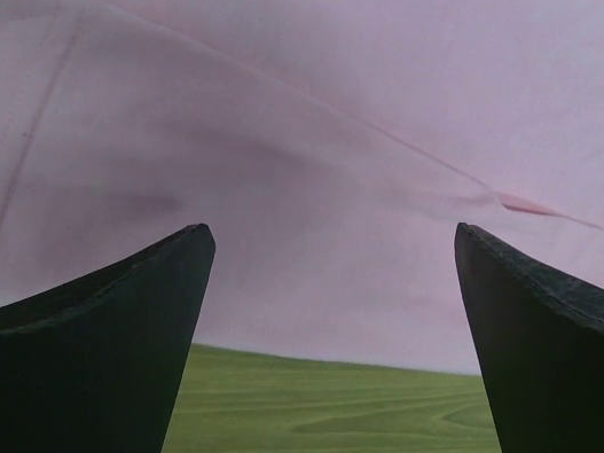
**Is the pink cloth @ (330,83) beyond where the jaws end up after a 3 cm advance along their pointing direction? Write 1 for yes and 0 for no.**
1

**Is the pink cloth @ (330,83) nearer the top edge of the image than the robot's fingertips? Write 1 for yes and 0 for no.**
1

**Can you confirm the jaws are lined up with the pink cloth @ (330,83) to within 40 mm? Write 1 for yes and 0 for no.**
1

